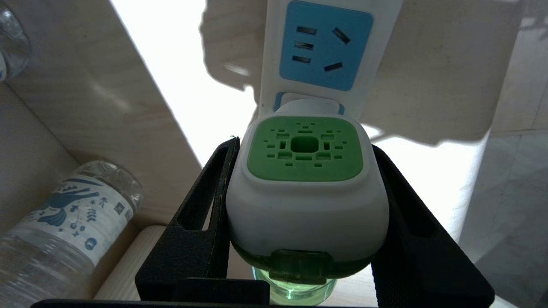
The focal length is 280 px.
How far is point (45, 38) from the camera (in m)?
0.186
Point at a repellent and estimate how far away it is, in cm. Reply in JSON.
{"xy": [306, 179], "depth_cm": 7.8}
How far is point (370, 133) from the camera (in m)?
0.173
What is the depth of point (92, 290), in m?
0.295
